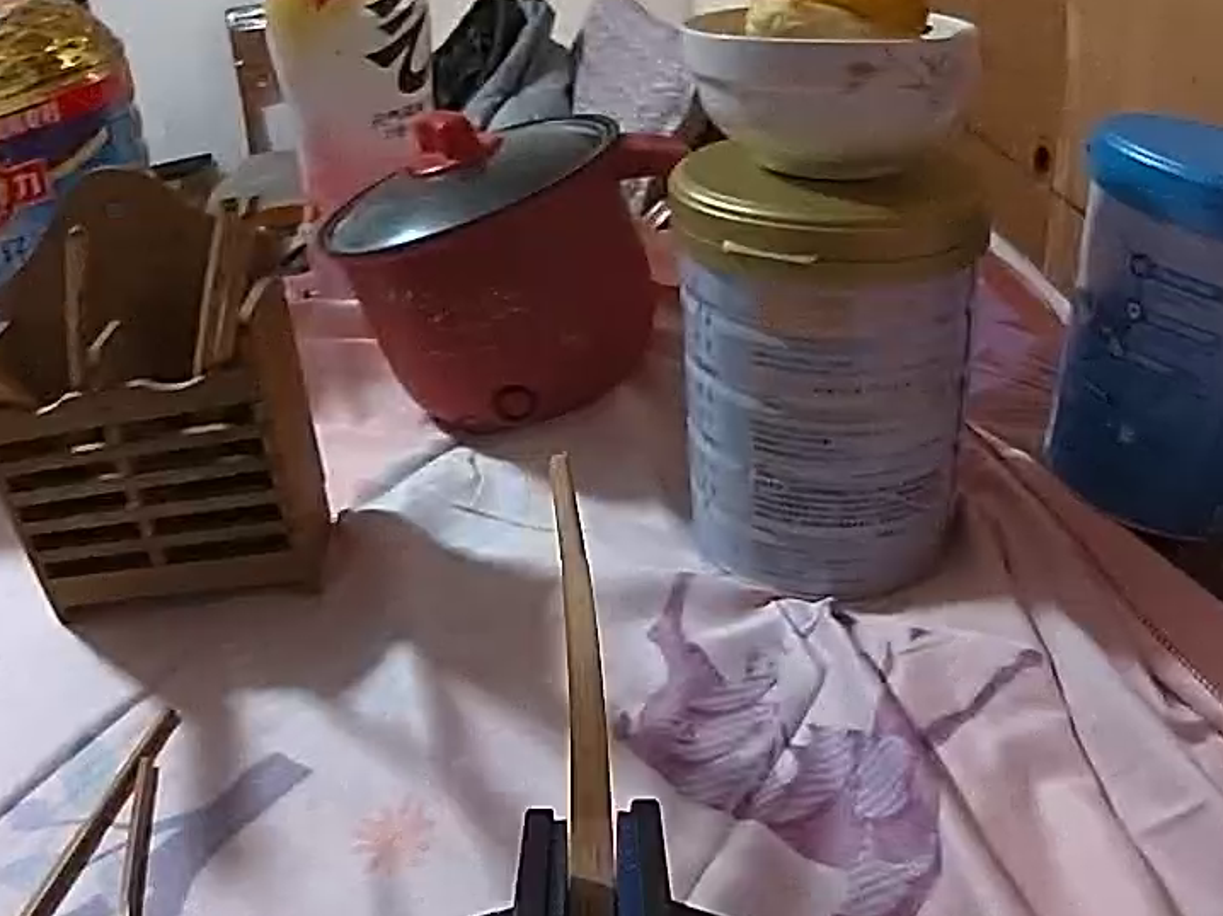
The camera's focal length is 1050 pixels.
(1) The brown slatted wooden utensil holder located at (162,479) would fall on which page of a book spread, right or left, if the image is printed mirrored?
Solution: right
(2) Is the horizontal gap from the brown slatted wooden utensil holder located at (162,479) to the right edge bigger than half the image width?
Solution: yes
